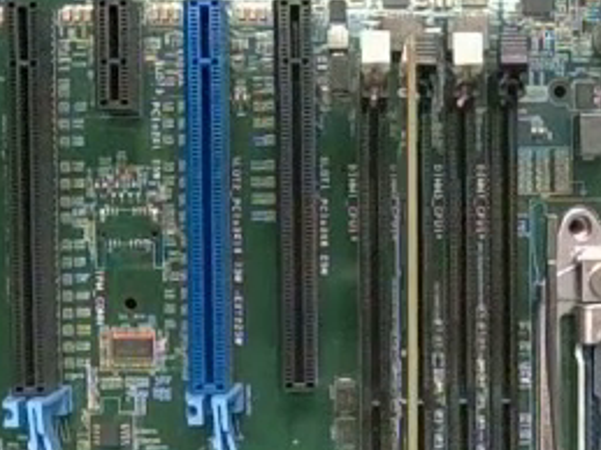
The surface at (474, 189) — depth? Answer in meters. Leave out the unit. 0.214
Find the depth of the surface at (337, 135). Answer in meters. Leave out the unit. 0.217
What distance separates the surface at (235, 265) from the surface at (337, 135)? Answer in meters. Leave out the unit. 0.039
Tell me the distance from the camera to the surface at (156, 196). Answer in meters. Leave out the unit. 0.219
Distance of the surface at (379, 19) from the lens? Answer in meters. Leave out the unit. 0.216
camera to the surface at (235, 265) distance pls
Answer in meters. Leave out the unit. 0.218
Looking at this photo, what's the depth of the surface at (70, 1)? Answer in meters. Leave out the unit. 0.219
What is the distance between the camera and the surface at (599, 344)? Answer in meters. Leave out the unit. 0.212
